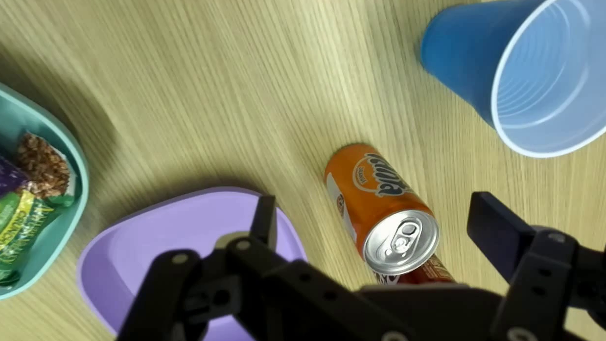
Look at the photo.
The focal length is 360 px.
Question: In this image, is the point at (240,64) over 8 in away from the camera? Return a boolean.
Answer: True

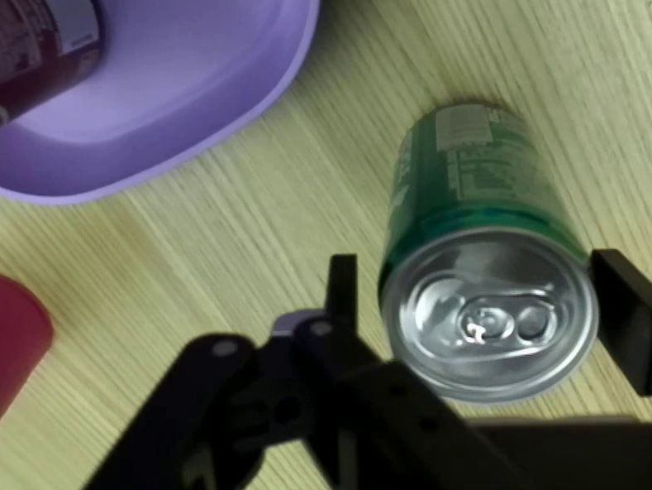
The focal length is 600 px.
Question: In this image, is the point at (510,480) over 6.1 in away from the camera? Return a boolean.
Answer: False

